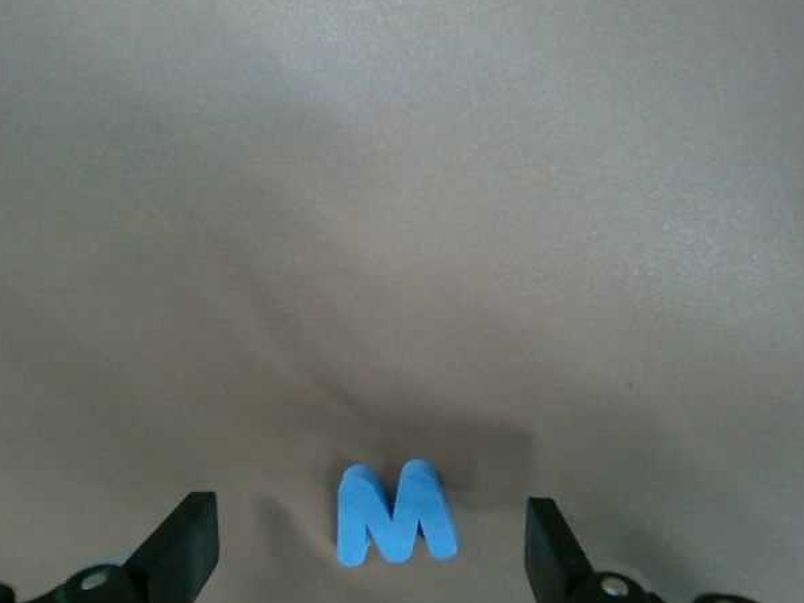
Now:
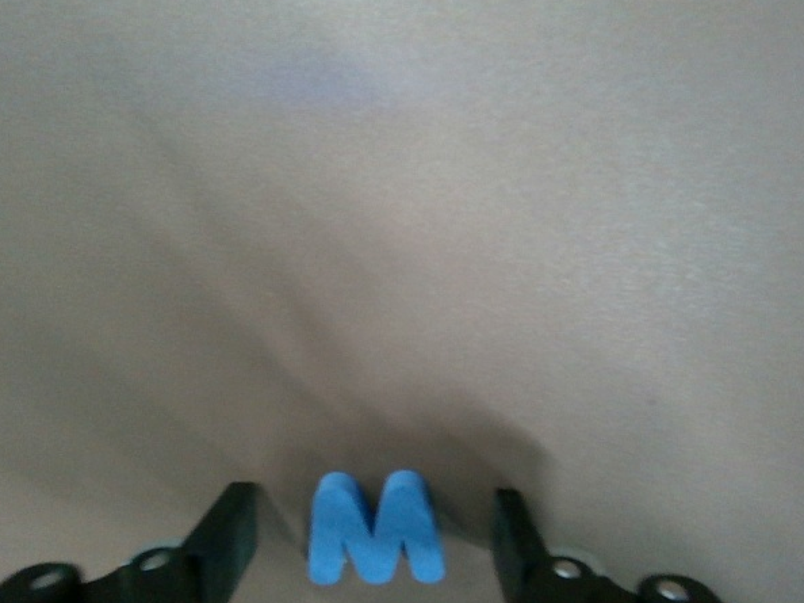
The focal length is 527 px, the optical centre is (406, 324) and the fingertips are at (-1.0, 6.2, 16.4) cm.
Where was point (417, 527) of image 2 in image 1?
[431, 509]
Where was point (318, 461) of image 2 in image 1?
[340, 452]
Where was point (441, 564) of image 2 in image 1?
[454, 541]
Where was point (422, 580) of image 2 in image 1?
[438, 557]
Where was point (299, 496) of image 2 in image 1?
[325, 488]
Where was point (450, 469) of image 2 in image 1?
[455, 455]
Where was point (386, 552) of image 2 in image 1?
[405, 533]
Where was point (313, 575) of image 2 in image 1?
[342, 557]
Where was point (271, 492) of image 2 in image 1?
[300, 485]
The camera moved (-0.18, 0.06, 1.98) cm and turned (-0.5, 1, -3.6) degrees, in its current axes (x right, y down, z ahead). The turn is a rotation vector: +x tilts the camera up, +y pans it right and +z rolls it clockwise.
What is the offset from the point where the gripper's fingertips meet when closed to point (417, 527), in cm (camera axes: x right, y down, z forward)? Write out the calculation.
In image 1: (431, 509)
Lens distortion: small
Without the rotation = (431, 509) rotated by (0.5, -1, 3.6) degrees = (410, 505)
Shift in y = 505 − 527 = -22 px
Pixels from centre = 505 − 324 = 181 px
Depth = (focal length × move down − pixels from centre × move ahead) ÷ shift = (527 × 0.06 − 181 × 1.98) ÷ (-22) = (31.62 − 358.38) ÷ (-22) = -326.76 ÷ (-22) = 14.9 cm
Right of the camera = (x − centre x) × depth ÷ focal length = (417 − 406) × 14.9 ÷ 527 = 0.3 cm
Down from the camera = (y − centre y) × depth ÷ focal length = (527 − 324) × 14.9 ÷ 527 = 5.7 cm
From the fingertips = (right, down, depth) − fingertips = (0.3, 5.7, 14.9) − (-1.0, 6.2, 16.4) = (1.3, -0.5, -1.5) cm
Between the fingers? yes
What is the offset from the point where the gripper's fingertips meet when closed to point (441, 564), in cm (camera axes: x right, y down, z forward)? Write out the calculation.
In image 1: (454, 541)
Lens distortion: small
Without the rotation = (454, 541) rotated by (0.5, -1, 3.6) degrees = (431, 538)
Shift in y = 538 − 564 = -26 px
Pixels from centre = 538 − 324 = 214 px
Depth = (focal length × move down − pixels from centre × move ahead) ÷ shift = (527 × 0.06 − 214 × 1.98) ÷ (-26) = (31.62 − 423.72) ÷ (-26) = -392.1 ÷ (-26) = 15.1 cm
Right of the camera = (x − centre x) × depth ÷ focal length = (441 − 406) × 15.1 ÷ 527 = 1.0 cm
Down from the camera = (y − centre y) × depth ÷ focal length = (564 − 324) × 15.1 ÷ 527 = 6.9 cm
From the fingertips = (right, down, depth) − fingertips = (1.0, 6.9, 15.1) − (-1.0, 6.2, 16.4) = (2.0, 0.7, -1.3) cm
Between the fingers? maybe
